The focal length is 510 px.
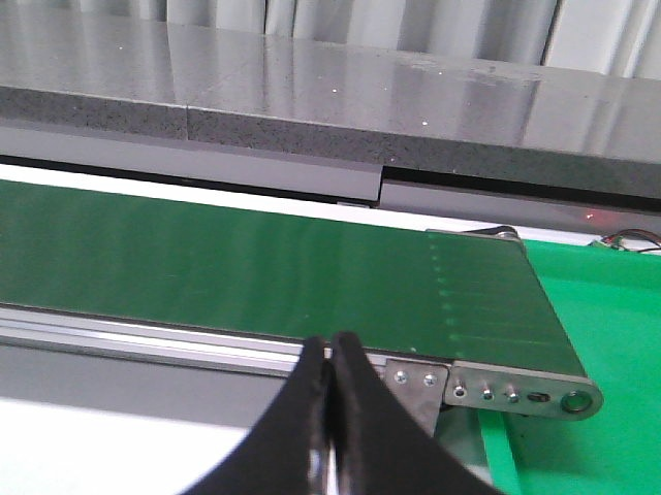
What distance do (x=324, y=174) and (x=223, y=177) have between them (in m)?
0.121

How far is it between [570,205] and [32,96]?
0.615 metres

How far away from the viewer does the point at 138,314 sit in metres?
0.287

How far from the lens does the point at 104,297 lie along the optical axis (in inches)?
11.68

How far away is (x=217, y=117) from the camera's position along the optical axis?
1.826 feet

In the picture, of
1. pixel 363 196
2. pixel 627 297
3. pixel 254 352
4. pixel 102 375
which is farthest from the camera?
pixel 363 196

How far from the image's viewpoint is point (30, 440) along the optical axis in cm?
29.2

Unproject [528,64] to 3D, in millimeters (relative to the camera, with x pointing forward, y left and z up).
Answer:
(1087, -426, 363)

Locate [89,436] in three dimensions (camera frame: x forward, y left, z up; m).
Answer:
(0.298, 0.138, -0.117)

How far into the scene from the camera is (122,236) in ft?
1.178

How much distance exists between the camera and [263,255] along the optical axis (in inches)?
13.96

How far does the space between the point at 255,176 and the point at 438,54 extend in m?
0.670

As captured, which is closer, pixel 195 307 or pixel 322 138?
pixel 195 307

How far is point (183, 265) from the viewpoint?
0.334 m

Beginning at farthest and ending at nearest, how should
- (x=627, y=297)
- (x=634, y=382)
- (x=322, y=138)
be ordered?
(x=322, y=138) > (x=627, y=297) > (x=634, y=382)

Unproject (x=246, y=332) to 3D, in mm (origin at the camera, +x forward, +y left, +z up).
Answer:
(282, 45, -54)

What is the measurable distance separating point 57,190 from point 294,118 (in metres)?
0.252

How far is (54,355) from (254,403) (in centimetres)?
14.3

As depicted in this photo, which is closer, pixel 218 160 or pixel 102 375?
pixel 102 375

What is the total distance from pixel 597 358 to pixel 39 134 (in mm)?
614

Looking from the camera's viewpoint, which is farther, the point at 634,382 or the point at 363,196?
the point at 363,196

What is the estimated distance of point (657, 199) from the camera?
1.881 ft

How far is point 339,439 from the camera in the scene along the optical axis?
0.297ft
